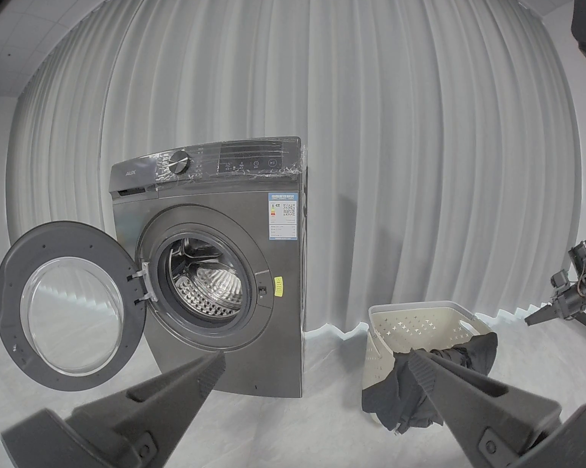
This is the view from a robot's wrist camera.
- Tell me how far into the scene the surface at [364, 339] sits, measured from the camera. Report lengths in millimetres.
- approx. 926 millimetres
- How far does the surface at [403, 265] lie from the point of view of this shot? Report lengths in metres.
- approx. 0.850 metres
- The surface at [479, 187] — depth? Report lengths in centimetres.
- approx. 73.2 centimetres
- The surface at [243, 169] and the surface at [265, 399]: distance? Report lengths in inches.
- approx. 30.9 inches
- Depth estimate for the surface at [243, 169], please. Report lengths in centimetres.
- approx. 44.9 centimetres
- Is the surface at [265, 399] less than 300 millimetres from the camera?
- no
